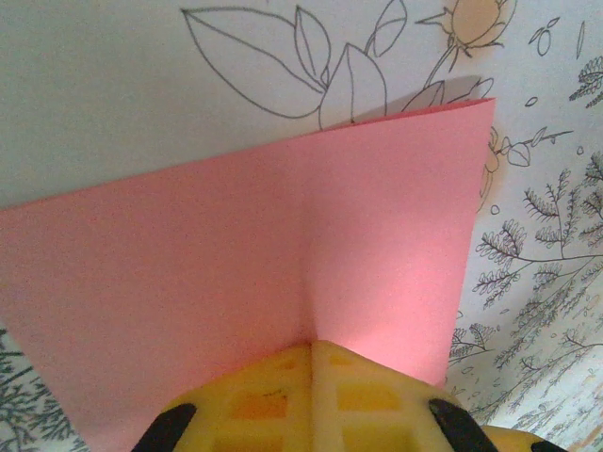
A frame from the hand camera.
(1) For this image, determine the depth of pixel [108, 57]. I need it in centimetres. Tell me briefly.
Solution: Around 4.9cm.
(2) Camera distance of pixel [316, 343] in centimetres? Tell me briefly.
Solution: Roughly 8.7cm.
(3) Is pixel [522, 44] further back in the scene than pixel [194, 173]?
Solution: Yes.
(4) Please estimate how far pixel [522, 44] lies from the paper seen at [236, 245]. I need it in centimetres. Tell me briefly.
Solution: It comes to 7.9cm.
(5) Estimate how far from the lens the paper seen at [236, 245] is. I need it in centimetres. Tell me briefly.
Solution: The camera is 6.9cm from the paper seen at [236, 245].
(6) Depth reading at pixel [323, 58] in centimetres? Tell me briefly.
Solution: About 6.3cm.
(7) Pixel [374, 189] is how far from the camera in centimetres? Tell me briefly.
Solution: The depth is 7.9cm.
